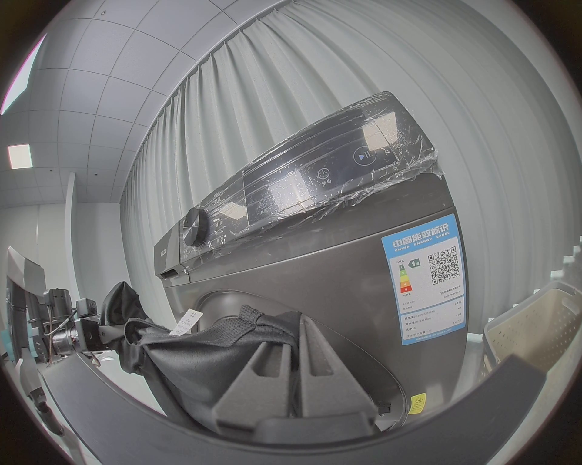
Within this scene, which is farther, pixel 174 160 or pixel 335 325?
pixel 174 160

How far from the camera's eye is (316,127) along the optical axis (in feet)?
0.45

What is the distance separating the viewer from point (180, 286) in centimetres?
28.8

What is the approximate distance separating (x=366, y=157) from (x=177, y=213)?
4.752 ft

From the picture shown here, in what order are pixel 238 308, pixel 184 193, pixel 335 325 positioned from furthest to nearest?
pixel 184 193 > pixel 238 308 > pixel 335 325

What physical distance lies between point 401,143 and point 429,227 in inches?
2.75

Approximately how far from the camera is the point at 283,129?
0.73 meters

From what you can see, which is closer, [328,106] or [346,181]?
[346,181]

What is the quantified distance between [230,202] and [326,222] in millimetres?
123

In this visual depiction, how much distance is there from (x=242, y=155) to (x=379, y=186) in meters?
0.95

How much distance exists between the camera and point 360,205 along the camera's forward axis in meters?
0.12

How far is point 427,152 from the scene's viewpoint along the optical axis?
0.09 metres

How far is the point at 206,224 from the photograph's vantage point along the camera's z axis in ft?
0.69

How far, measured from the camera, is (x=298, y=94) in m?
0.68

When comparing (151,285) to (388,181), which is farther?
(151,285)

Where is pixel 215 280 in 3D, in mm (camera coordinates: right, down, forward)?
(-114, 73, 219)

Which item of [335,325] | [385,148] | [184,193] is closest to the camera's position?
[385,148]

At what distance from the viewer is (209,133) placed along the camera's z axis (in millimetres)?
965

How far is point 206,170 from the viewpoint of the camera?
0.95 m

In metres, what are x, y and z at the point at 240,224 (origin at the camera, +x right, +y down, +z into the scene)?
(-0.058, -0.009, 0.176)

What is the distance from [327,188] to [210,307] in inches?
11.20

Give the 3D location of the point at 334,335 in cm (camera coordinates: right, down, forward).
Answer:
(4.6, 11.3, 14.9)

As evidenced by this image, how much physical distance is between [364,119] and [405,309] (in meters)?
0.17
